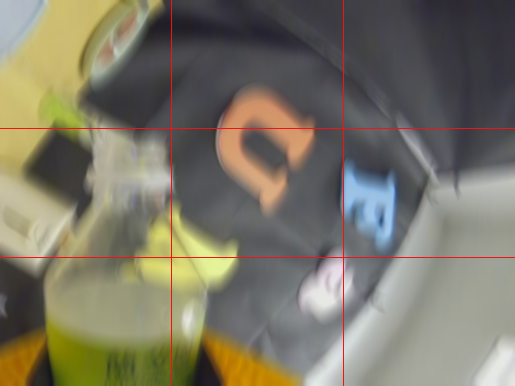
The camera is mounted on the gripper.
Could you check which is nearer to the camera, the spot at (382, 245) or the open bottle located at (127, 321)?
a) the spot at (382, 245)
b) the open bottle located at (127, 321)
b)
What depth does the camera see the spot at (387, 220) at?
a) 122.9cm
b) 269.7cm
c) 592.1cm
a)
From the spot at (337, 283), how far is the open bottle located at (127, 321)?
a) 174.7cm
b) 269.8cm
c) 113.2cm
c)
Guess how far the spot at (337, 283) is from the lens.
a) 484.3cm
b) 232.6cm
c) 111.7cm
c)
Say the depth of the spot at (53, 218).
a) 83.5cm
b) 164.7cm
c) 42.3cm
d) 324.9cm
c)
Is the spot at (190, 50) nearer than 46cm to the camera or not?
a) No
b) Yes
a)
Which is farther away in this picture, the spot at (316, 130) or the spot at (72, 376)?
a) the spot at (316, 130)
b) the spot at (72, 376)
a)
